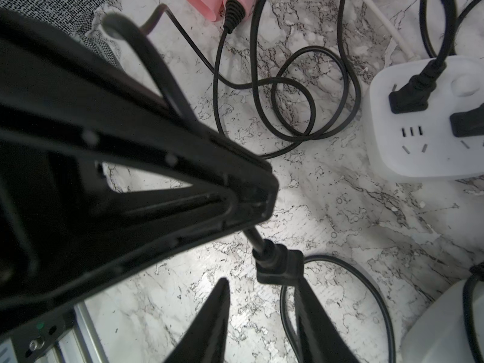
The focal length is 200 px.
**To move the black plug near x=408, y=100 off the picture by the shortest route, should it be slid left or right?**
right

**Where would you grab the white socket block near x=416, y=152, its right or left side, to pull it out toward the nearest side edge of the image?**
right

**If a pan meant to centre the white socket block near x=416, y=152 went the right way but far too far, which edge of the view would the white socket block near x=416, y=152 drift toward, left or right?**
left

**A crop window starts centred on the image; to move it farther from the black plug, should it slide right or left?**
left

